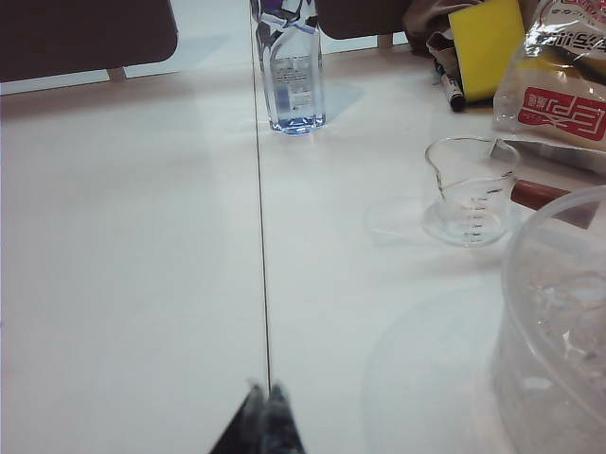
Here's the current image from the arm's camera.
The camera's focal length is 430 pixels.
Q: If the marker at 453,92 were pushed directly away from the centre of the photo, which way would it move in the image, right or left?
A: right
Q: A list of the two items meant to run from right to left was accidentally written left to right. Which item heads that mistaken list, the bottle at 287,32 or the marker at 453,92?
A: the bottle
